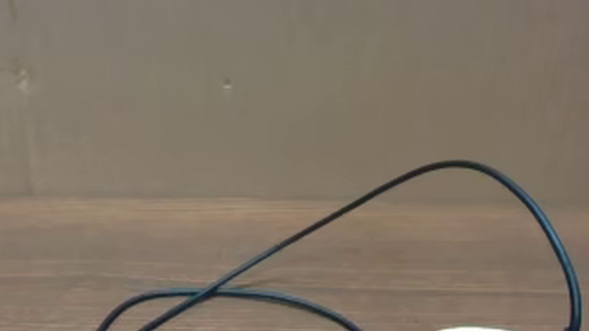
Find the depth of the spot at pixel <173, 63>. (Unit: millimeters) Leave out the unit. 585
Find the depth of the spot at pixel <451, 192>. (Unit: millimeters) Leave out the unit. 652
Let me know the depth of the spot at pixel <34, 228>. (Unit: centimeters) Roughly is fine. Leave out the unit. 54
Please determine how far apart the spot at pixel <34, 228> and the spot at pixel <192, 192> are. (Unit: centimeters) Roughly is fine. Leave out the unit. 16
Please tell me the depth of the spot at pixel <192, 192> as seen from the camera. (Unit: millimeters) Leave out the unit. 628
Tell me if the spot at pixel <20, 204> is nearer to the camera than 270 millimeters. no
